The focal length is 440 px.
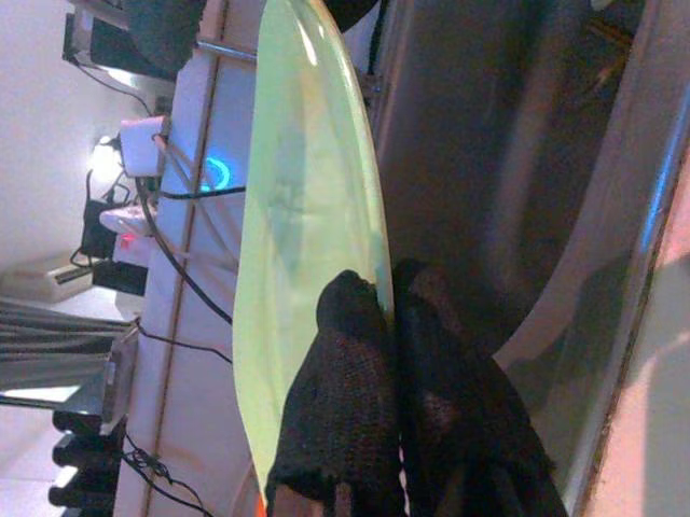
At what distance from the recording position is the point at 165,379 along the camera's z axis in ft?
1.817

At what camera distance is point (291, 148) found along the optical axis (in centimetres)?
18.6

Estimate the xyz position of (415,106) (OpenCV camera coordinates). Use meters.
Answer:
(0.073, -0.168, 0.467)

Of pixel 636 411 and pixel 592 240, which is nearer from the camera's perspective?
pixel 636 411

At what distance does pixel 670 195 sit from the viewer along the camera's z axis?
0.104 m

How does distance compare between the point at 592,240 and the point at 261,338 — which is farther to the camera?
the point at 261,338

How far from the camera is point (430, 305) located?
7.7 cm

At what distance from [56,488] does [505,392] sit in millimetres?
784

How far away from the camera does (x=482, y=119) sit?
470mm

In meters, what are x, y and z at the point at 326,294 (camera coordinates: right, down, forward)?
(-0.004, 0.007, 0.087)

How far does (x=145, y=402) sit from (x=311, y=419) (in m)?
0.577

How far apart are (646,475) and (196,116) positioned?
526 millimetres

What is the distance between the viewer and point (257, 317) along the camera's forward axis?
0.781 feet

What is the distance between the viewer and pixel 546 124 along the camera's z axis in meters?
0.452

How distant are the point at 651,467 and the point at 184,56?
149mm

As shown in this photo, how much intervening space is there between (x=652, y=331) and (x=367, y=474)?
86mm

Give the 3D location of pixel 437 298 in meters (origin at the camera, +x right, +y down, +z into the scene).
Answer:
(0.016, 0.007, 0.079)

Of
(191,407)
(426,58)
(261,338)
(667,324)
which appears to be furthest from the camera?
(191,407)

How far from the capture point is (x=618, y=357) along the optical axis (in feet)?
0.366

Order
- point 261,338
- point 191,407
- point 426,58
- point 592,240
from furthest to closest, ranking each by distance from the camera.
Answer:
point 191,407 > point 426,58 > point 261,338 > point 592,240

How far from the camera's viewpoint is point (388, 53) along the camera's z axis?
19.01 inches

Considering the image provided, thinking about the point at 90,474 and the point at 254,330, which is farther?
the point at 90,474

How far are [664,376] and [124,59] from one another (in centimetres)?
65.9
